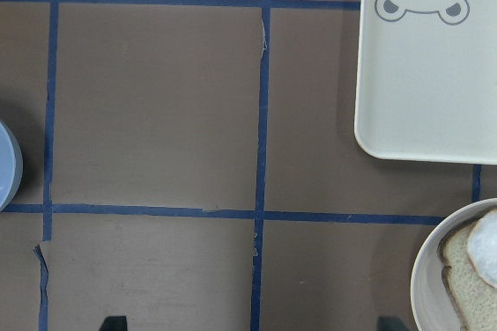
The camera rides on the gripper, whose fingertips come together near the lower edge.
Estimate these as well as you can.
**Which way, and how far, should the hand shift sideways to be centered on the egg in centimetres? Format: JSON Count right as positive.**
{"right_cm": 27.0}

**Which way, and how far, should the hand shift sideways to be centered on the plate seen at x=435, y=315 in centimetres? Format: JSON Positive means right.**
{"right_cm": 22.9}

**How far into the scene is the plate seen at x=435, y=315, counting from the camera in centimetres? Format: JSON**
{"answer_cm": 45.0}

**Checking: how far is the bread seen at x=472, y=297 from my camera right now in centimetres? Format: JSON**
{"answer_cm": 44.0}

